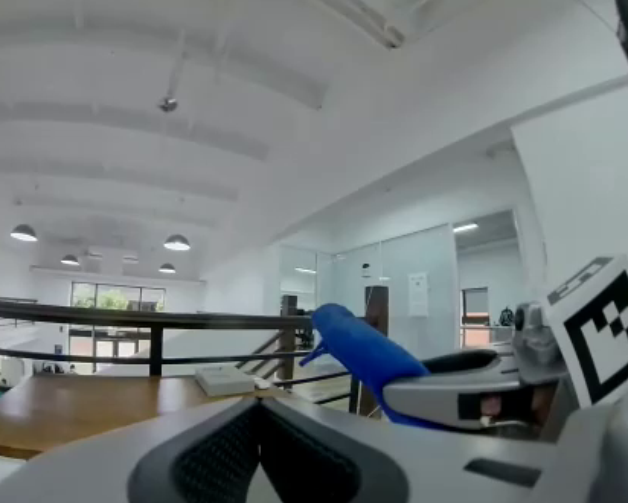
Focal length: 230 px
Question: Tell me if the point at (301, 147) is nearer to the camera than 2.4 m.
Answer: no

Question: Of the two, the point at (200, 237) and the point at (78, 112), which one is farther back?
Answer: the point at (200, 237)

Question: Which one is farther, camera-wise: the point at (325, 230) or the point at (279, 336)?
Answer: the point at (325, 230)

Question: Where along the depth axis is the point at (162, 189), counting from the camera?
Answer: 3.76 m

Question: Guess how far the point at (227, 125) is from the lens.
Answer: 3.01 m

